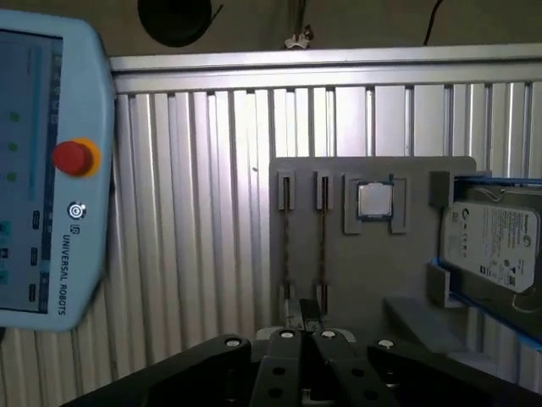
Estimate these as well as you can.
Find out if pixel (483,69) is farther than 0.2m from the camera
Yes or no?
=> Yes.
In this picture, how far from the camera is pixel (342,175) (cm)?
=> Roughly 33.1cm from the viewpoint.
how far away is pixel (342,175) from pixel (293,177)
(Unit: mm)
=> Approximately 53mm.
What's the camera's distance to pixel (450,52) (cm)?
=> It's 32.6cm away.
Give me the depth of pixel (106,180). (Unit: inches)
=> 12.3in or so.
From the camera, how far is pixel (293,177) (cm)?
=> Estimated at 31.3cm.
